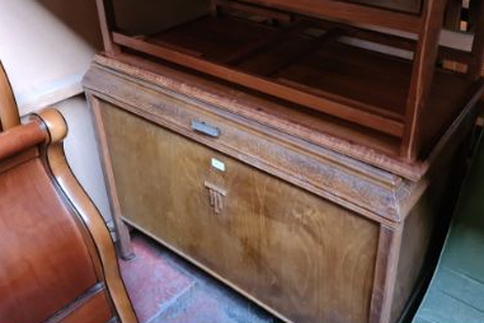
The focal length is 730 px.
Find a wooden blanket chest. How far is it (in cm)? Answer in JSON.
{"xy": [271, 195], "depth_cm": 171.9}
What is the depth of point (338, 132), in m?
1.63
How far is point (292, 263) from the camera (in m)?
1.77
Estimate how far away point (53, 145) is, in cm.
159.8
